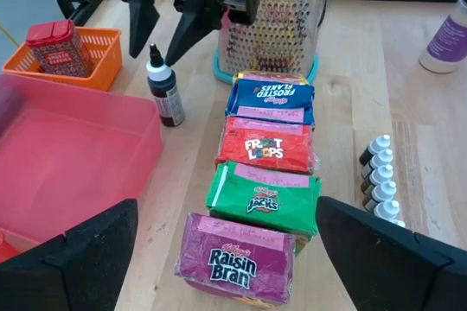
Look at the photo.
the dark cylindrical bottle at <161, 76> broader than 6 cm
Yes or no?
no
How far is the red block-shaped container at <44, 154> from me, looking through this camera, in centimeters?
~38.3 cm
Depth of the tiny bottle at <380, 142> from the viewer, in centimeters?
~29.6 cm
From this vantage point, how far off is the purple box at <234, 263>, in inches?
~6.7 in
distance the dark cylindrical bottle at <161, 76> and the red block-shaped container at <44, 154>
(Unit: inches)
~8.0 in
